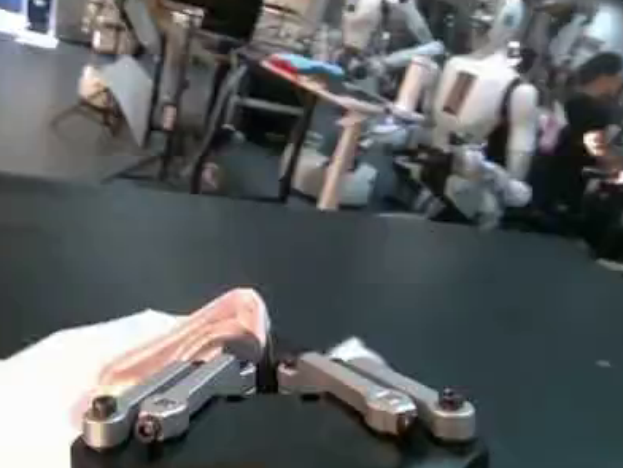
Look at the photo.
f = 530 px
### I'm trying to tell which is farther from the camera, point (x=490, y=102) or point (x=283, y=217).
I'd go with point (x=490, y=102).

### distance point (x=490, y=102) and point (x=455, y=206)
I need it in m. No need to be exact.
Close to 0.5 m.

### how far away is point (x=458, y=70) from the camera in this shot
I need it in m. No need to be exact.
Looks like 2.2 m.

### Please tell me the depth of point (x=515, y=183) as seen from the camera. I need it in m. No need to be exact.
I'd estimate 2.0 m.

